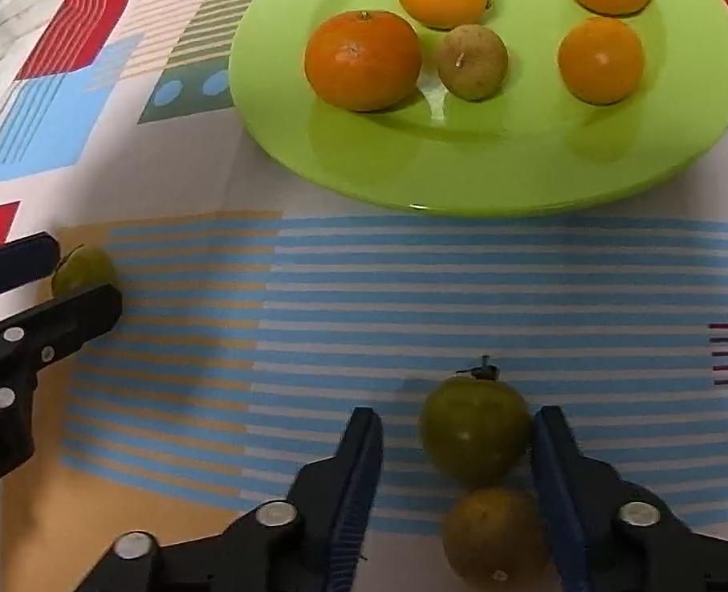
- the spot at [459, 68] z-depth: 15.1 centimetres
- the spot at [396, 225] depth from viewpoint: 15.9 centimetres
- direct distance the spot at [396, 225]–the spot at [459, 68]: 5.8 centimetres
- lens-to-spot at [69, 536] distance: 14.7 centimetres
